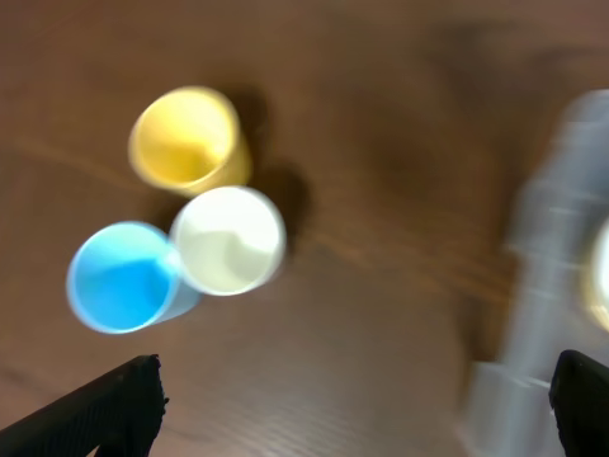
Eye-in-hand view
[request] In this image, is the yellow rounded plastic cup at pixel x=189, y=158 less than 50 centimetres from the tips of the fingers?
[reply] Yes
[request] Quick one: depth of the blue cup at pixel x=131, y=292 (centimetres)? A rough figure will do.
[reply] About 34 centimetres
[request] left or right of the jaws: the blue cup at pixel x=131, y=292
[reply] Left
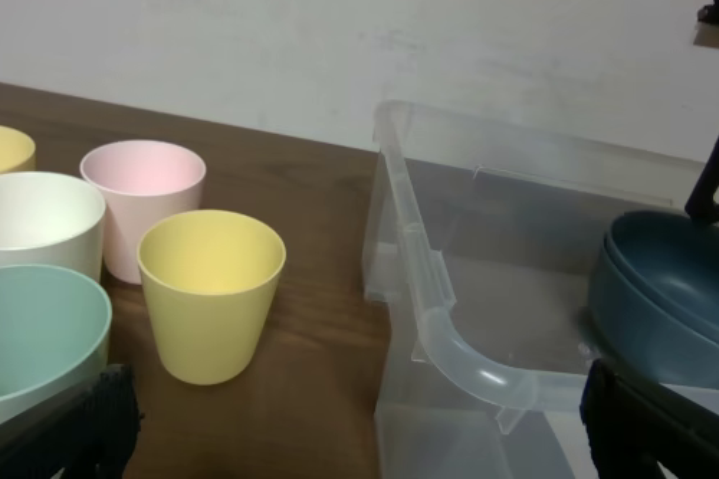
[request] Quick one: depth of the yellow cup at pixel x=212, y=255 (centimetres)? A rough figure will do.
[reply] About 29 centimetres
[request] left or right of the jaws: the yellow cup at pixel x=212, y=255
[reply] Left
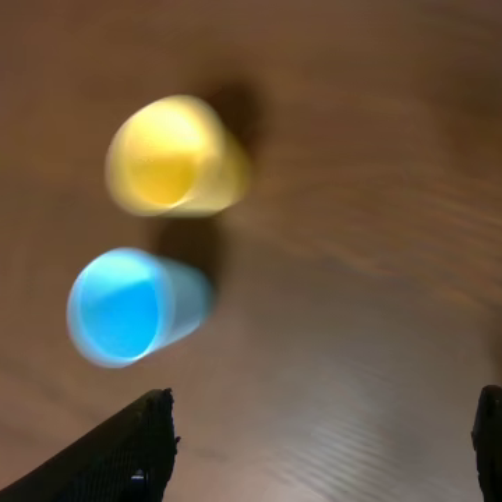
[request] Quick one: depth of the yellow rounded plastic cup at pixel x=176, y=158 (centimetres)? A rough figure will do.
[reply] About 37 centimetres
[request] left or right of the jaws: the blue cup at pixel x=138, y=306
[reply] Left
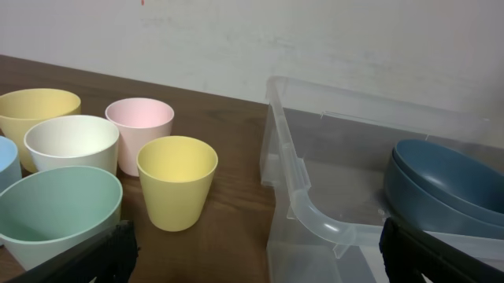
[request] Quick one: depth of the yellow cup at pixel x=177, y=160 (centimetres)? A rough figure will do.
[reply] About 29 centimetres
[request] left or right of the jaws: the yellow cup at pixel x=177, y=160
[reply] Left
